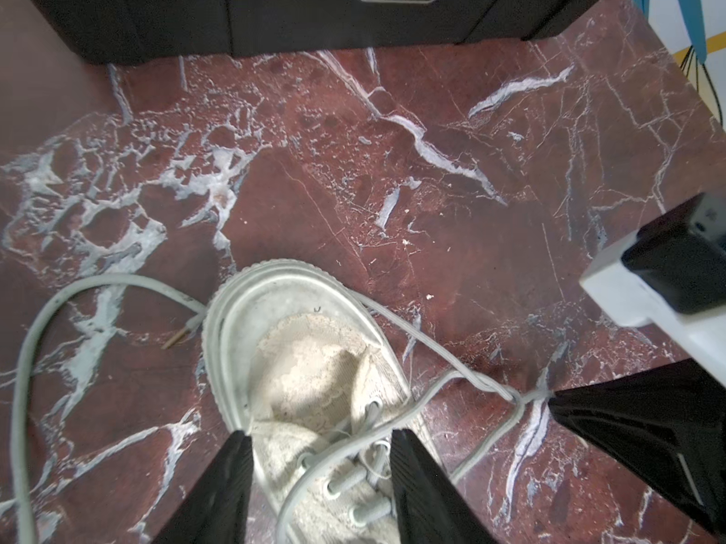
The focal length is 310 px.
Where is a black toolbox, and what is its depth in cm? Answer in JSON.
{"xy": [262, 22], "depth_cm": 19.2}
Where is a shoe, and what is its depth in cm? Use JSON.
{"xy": [300, 327], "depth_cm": 15.2}
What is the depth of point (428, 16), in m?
0.219
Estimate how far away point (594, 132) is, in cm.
27.9
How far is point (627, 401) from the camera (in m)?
0.164
